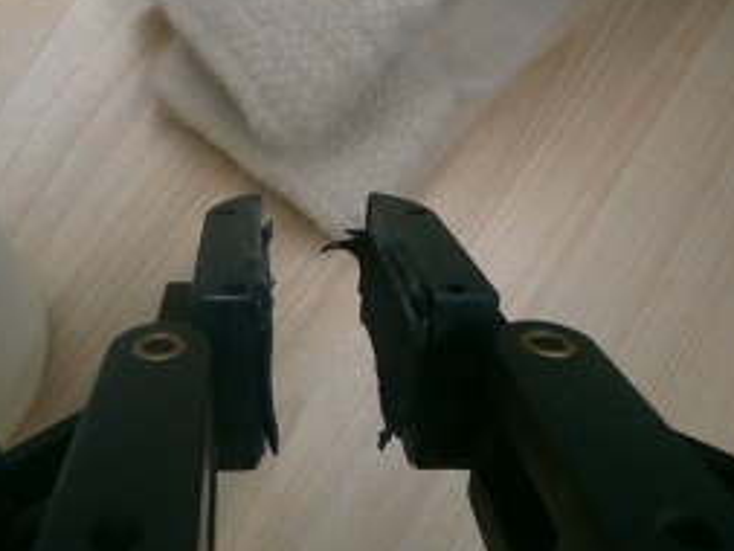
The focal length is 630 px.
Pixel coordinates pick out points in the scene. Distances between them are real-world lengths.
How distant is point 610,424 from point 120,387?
0.166 ft

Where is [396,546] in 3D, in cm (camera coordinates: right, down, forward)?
(0.7, 6.9, 16.5)

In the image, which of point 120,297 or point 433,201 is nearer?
point 120,297

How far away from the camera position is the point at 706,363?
205 mm

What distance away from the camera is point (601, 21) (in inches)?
8.70

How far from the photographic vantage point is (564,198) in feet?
0.66

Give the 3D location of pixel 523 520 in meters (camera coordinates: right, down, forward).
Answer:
(0.017, 0.028, 0.075)

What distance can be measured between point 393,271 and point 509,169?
0.12 meters

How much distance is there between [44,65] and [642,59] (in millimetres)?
189

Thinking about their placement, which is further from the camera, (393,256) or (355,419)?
(355,419)

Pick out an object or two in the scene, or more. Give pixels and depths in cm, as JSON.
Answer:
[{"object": "plush", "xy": [340, 42], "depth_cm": 16.0}]

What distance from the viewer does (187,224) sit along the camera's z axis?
0.539 feet

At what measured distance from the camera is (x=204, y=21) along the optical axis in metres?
0.16

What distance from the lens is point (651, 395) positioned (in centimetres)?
19.7

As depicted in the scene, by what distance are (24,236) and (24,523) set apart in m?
0.11

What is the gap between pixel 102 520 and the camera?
0.05 m

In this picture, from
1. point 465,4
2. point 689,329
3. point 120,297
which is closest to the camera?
point 120,297

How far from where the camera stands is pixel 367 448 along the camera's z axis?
16.8 cm
